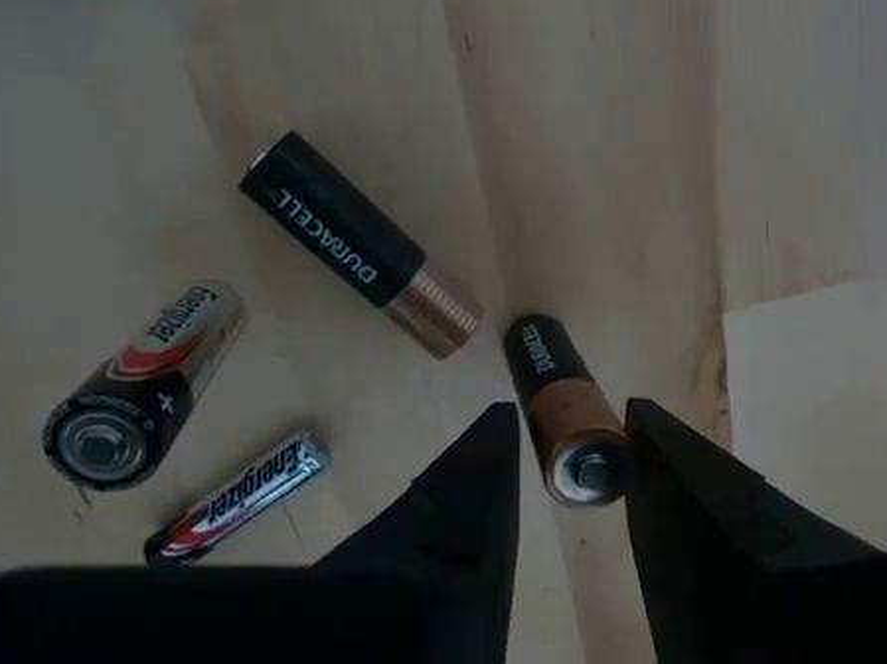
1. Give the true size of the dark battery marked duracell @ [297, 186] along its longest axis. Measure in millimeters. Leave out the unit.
48
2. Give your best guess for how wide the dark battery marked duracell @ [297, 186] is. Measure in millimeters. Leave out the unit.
13
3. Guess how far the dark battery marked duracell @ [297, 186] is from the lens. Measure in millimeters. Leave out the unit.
108
